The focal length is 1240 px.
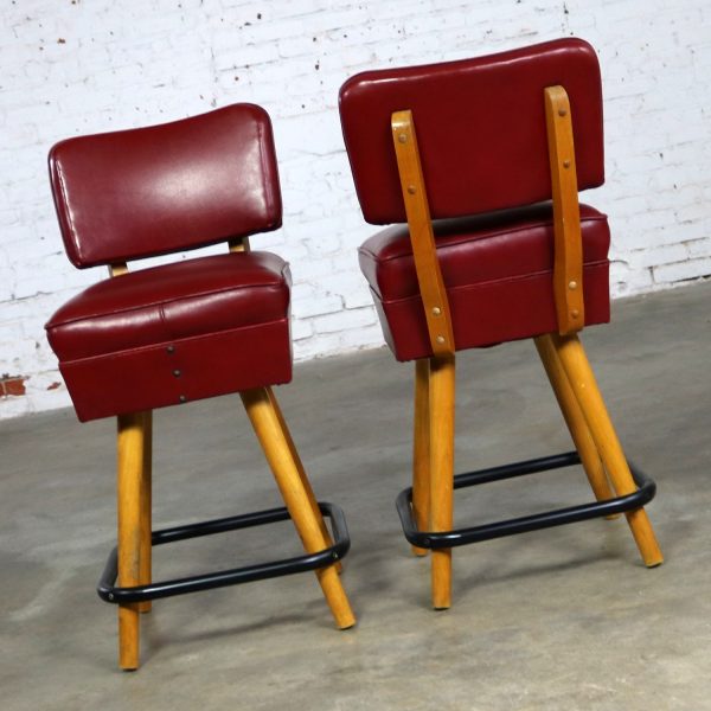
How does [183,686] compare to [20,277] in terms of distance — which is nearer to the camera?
[183,686]

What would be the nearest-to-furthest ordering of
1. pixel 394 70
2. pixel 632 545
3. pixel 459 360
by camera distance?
1. pixel 394 70
2. pixel 632 545
3. pixel 459 360

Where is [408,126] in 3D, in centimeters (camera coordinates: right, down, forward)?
(9, -37, 201)

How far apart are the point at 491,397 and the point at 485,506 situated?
1.07 metres

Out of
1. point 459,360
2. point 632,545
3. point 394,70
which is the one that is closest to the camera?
point 394,70

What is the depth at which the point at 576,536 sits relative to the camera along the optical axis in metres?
2.49

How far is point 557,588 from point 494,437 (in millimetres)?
1163

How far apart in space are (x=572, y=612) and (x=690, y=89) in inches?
134

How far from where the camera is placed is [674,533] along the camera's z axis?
242cm

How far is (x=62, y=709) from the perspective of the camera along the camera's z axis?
6.91 feet

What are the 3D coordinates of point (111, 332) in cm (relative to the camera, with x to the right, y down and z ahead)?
(-41, -4, 206)

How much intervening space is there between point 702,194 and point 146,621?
134 inches

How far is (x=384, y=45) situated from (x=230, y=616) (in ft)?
10.1

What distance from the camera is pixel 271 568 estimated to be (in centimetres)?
217

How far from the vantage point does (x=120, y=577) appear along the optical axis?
222 cm

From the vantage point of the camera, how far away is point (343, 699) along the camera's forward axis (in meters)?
1.94

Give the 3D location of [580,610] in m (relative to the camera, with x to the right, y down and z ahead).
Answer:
(0.38, 0.44, 2.12)

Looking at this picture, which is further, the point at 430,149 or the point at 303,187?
the point at 303,187

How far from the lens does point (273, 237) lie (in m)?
4.97

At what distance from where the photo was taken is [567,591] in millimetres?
2215

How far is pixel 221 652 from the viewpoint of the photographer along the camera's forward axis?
2.23 m

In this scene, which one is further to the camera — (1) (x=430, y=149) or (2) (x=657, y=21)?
(2) (x=657, y=21)

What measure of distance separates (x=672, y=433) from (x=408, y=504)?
35.4 inches
